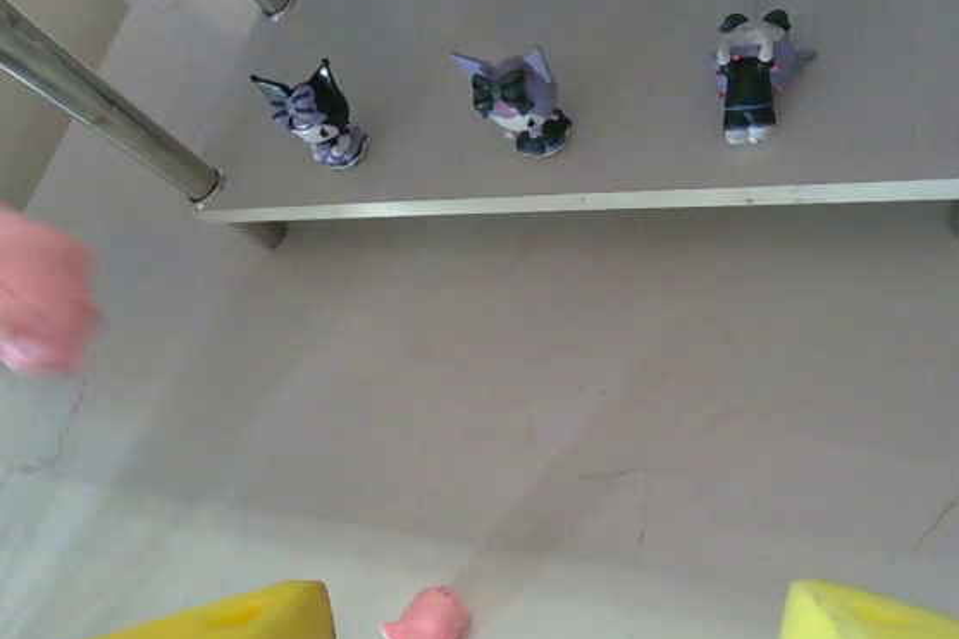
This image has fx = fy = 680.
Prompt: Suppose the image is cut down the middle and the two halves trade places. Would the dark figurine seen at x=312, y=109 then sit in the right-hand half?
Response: Yes

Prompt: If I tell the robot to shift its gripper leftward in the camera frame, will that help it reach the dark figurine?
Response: Yes

